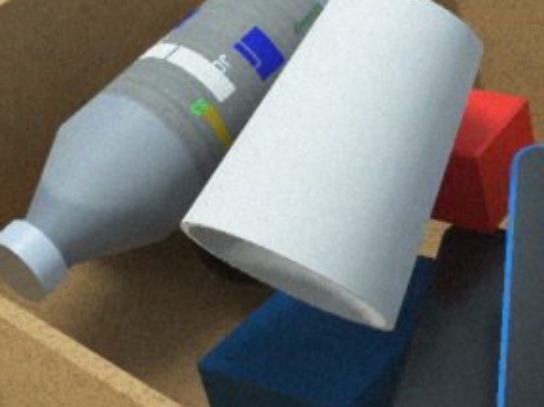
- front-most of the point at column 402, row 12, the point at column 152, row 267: the point at column 402, row 12
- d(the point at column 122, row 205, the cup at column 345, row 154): 4.4 inches
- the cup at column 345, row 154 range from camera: 18.3 inches
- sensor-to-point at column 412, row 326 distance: 20.4 inches
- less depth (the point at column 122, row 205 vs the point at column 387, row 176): the point at column 387, row 176
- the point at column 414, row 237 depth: 18.9 inches
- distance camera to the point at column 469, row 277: 20.6 inches
